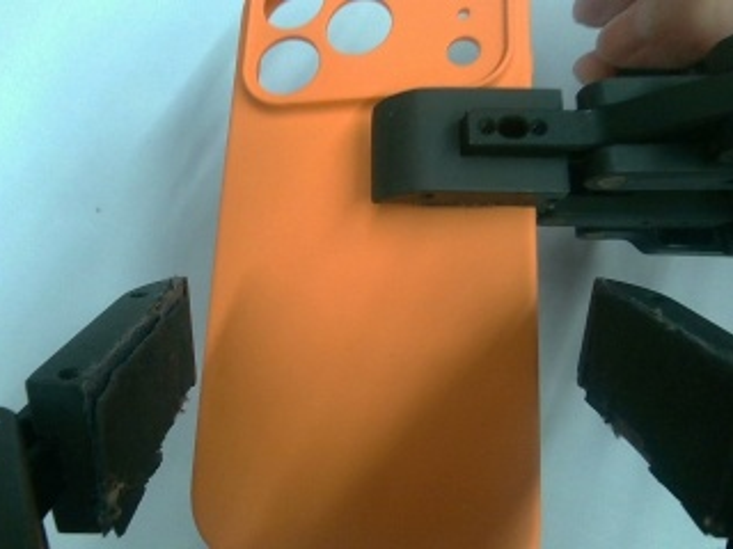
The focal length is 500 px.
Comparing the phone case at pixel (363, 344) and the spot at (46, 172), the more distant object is the spot at (46, 172).
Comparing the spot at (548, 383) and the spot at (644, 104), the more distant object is the spot at (548, 383).
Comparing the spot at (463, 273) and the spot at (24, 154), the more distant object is the spot at (24, 154).
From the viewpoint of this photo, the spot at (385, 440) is 8 cm away.
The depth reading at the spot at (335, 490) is 8 cm.
